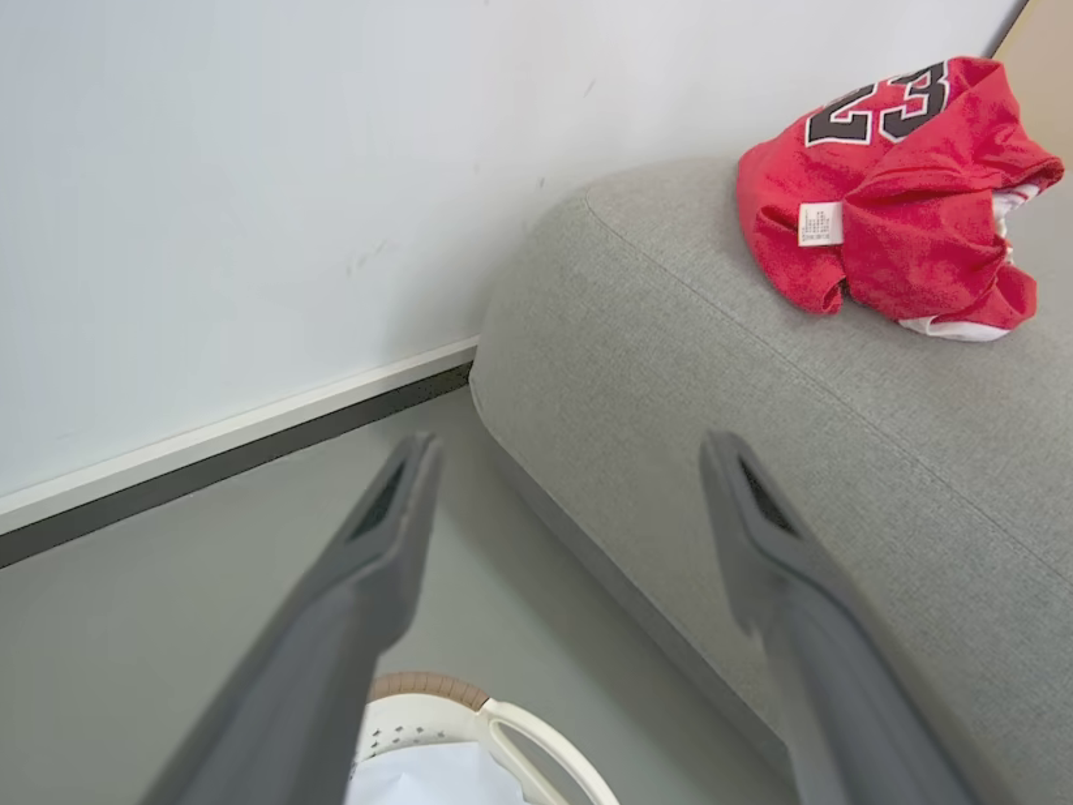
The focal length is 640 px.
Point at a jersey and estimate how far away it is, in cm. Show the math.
Pixel: (895, 206)
Edges: (775, 289), (1048, 153)
Apparent size = sqrt((1048 - 775)**2 + (289 - 153)**2) = 305 px
Actual size ~ 18.8 cm
Depth = focal length * actual size / apparent size = 640 * 18.8 / 305 = 39.4 cm
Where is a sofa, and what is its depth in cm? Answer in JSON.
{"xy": [895, 466], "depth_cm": 36.4}
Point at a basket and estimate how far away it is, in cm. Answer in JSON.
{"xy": [496, 719], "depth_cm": 35.9}
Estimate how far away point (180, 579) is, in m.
0.506
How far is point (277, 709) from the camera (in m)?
0.064
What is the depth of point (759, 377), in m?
0.399
